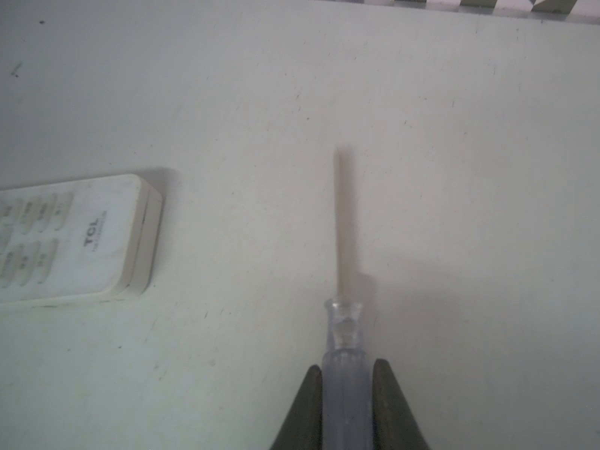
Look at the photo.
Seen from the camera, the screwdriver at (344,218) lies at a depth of 0.118 metres.
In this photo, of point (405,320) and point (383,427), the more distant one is point (405,320).
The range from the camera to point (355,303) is 0.101 metres.
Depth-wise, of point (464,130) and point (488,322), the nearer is point (488,322).
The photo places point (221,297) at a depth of 0.118 metres.
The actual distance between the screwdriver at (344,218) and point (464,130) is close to 0.080 metres.
